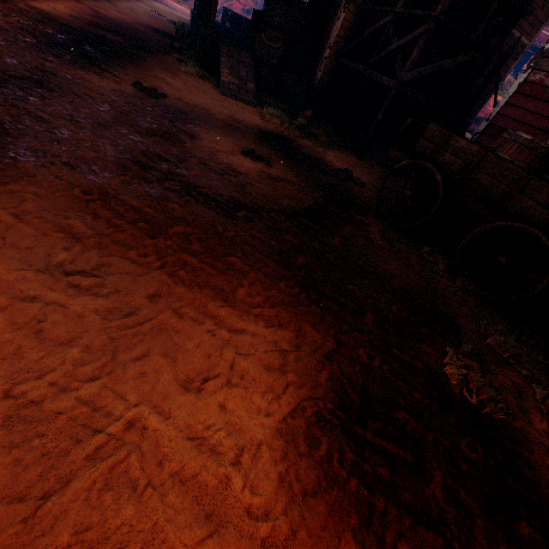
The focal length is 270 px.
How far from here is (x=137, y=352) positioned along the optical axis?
1778 millimetres

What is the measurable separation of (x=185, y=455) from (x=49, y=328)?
1.14 meters

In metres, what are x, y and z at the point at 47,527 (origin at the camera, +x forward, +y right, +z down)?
(1.13, -0.93, 1.04)

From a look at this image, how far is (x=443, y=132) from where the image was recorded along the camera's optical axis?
438cm

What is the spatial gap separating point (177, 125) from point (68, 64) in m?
2.48

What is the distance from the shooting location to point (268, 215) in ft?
12.3

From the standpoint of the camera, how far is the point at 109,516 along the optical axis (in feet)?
3.98

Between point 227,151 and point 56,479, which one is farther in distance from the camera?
point 227,151

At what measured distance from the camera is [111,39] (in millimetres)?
7844

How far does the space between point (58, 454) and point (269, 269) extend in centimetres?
206

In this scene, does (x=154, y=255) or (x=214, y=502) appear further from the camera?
(x=154, y=255)

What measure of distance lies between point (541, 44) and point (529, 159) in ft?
139

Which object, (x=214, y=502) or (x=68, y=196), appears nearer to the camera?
(x=214, y=502)

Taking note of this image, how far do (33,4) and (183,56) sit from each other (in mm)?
3972

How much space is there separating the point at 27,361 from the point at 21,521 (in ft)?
2.44

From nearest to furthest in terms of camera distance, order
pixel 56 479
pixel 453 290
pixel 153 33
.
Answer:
pixel 56 479 → pixel 453 290 → pixel 153 33

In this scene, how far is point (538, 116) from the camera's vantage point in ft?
18.1

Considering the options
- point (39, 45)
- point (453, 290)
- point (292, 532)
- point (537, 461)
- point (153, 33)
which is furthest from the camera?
point (153, 33)

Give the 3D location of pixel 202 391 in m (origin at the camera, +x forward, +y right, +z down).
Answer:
(1.75, -0.46, 0.75)

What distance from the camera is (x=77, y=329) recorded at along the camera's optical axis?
5.72ft

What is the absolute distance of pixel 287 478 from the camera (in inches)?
62.2

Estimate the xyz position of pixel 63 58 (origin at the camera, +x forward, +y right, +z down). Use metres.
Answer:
(5.29, -4.06, -4.16)

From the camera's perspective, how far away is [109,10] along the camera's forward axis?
11.3m
